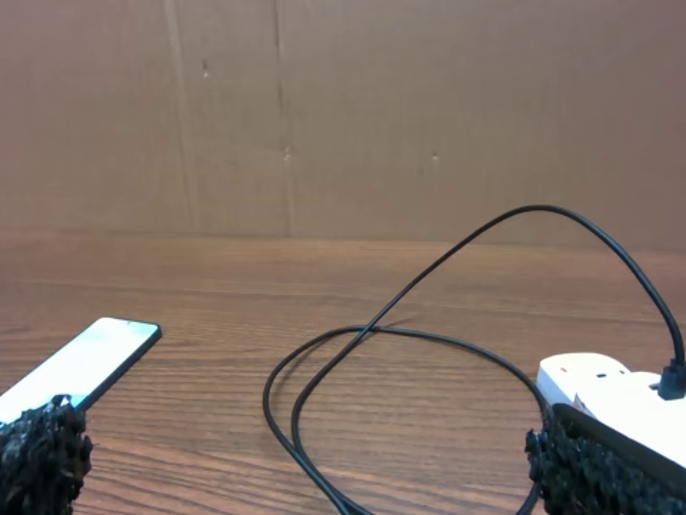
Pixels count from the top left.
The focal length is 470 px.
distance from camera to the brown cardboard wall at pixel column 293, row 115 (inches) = 23.4
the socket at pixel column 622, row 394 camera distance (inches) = 11.3
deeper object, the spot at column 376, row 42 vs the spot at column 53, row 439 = spot at column 376, row 42
